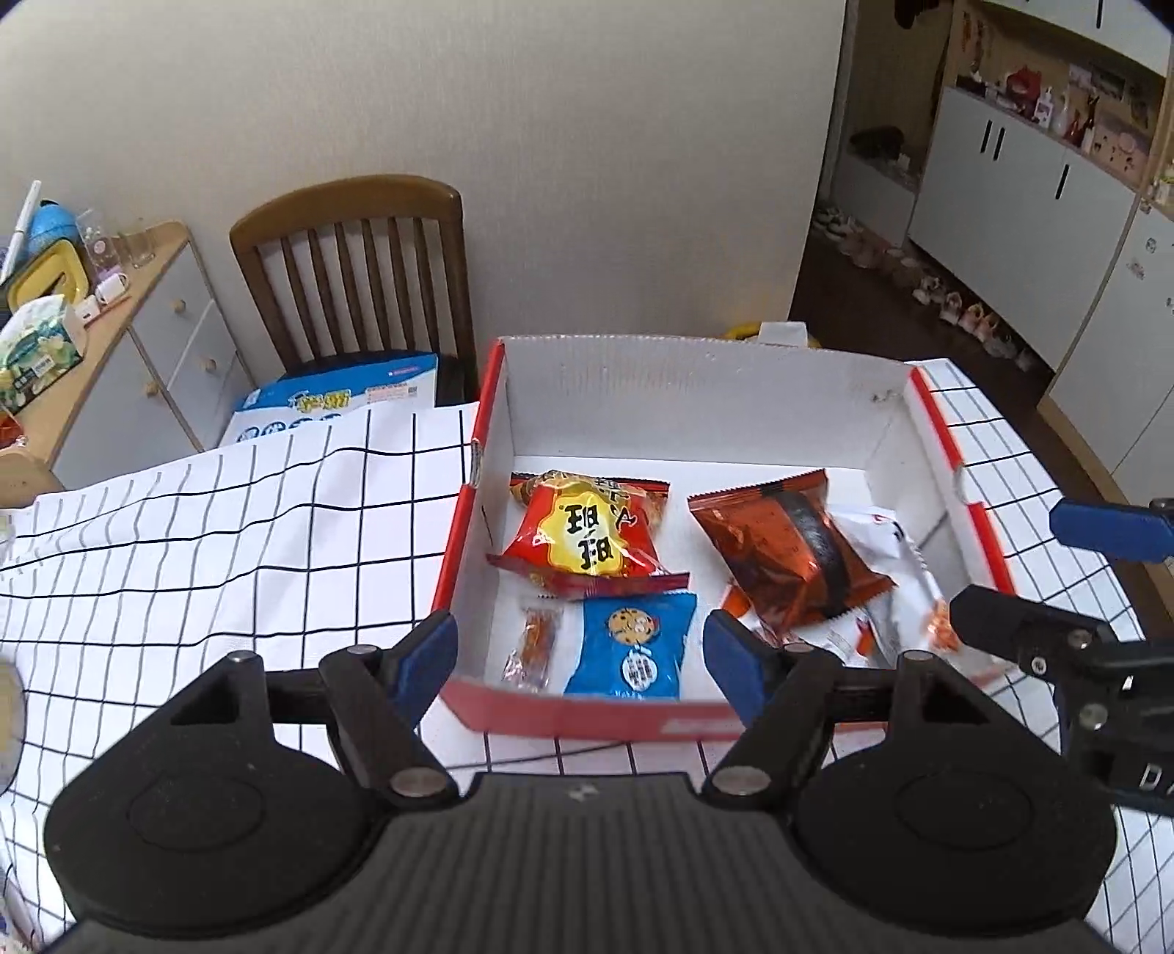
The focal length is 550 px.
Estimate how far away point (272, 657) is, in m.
0.302
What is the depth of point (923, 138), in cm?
177.9
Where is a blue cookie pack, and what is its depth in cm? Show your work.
Position in the image: (633, 637)
Opposite edges: (583, 640), (684, 647)
Size in pixels = √((684 − 583)² + (647 − 640)²) = 101 px
Actual size ≈ 5.7 cm
Depth = focal length × actual size / size in pixels = 550 × 5.7 / 101 = 31.0 cm
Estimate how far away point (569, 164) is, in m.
0.885
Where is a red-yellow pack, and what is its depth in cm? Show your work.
Position in the image: (585, 534)
Opposite edges: (585, 596), (597, 477)
Size in pixels = √((597 − 585)² + (596 − 477)²) = 120 px
Actual size ≈ 7.0 cm
Depth = focal length × actual size / size in pixels = 550 × 7.0 / 120 = 32.1 cm
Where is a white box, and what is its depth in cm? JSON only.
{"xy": [698, 415], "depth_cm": 36.2}
